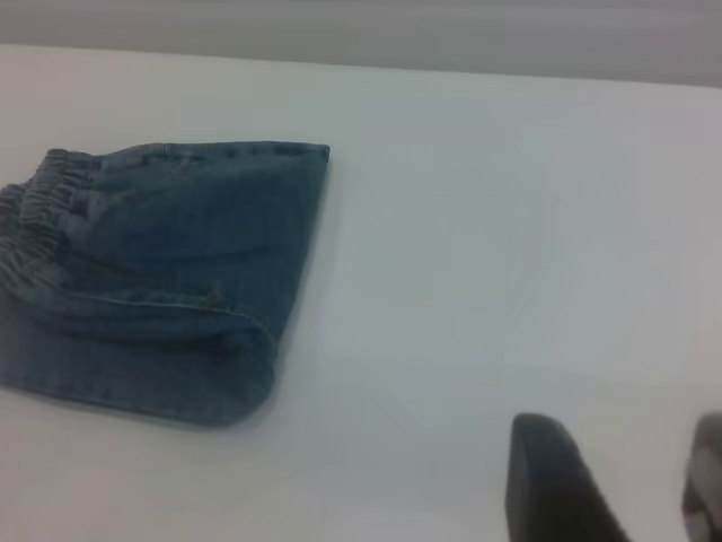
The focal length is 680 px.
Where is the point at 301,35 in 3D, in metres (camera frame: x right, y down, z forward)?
(-0.062, -0.280, 0.798)

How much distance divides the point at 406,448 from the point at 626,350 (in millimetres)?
180

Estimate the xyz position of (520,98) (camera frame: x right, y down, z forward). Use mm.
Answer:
(167, -182, 701)

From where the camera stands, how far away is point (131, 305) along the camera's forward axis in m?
0.515

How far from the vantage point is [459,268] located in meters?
0.560

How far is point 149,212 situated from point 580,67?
498 mm

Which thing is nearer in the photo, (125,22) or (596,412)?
(596,412)

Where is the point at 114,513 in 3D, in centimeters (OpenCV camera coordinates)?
(-15.4, 15.1, 44.3)

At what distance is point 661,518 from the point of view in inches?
16.94

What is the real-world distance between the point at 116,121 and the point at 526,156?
1.357 ft

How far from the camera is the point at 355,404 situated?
484mm

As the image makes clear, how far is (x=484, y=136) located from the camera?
0.667 metres

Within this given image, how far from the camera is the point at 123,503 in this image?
447mm

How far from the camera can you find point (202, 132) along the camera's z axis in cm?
69.4

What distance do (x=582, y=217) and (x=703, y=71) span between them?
294 millimetres

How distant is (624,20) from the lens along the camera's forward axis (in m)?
0.721

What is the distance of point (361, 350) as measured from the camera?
1.683 feet

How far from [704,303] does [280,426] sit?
0.333 meters

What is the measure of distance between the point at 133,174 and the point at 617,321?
0.415m

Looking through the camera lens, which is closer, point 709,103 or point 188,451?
point 188,451
